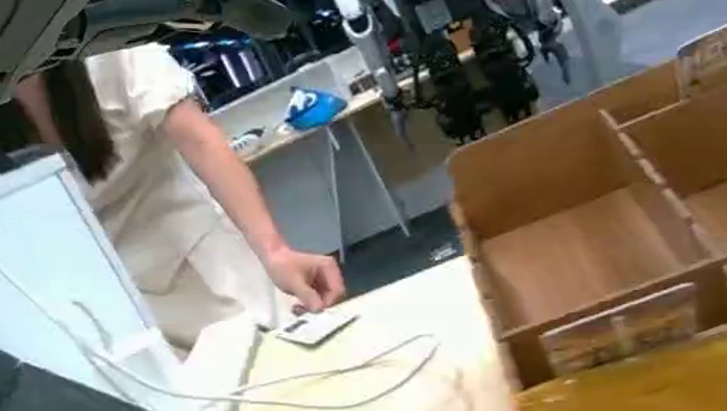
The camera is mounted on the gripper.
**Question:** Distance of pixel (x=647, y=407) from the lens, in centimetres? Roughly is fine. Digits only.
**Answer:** 23

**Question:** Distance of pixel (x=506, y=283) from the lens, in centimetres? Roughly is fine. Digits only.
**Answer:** 34

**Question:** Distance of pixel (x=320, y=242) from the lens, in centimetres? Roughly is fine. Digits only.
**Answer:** 283

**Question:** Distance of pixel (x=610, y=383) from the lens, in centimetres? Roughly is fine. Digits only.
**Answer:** 23

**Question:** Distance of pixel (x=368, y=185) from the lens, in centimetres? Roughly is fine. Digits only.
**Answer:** 274

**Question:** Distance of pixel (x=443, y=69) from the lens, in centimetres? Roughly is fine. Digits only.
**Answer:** 193

